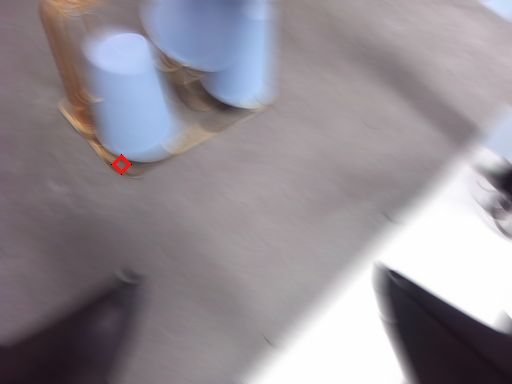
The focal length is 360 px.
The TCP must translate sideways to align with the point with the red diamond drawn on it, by 0.170 m left.
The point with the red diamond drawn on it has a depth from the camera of 0.437 m.
